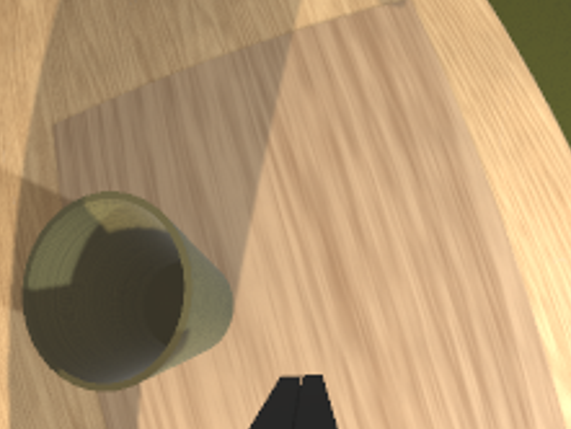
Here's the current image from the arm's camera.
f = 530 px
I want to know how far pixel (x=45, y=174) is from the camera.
The depth is 316 mm.

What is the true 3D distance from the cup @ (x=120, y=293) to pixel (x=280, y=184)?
Around 102 mm.

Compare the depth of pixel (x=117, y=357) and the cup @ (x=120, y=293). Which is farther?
The cup @ (x=120, y=293) is deeper.

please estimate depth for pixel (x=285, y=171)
Close to 285 mm.

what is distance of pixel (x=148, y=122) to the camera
Close to 308 mm.

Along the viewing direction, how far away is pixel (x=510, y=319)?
Its depth is about 246 mm.

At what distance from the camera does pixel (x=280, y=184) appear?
Pixel (x=280, y=184) sits about 284 mm away.

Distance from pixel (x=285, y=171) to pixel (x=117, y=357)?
It comes to 131 mm.

